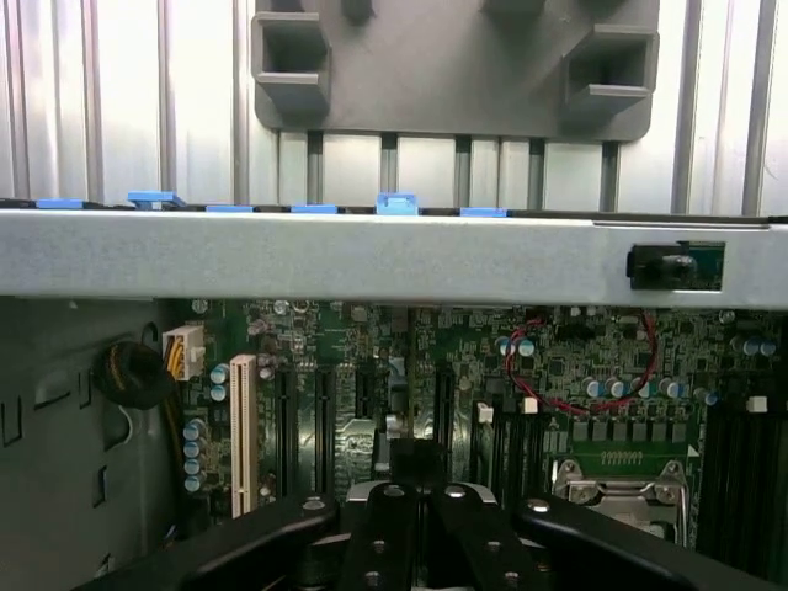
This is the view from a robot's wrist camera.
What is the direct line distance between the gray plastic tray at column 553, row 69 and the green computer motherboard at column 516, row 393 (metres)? 0.169
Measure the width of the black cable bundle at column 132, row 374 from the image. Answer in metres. 0.030
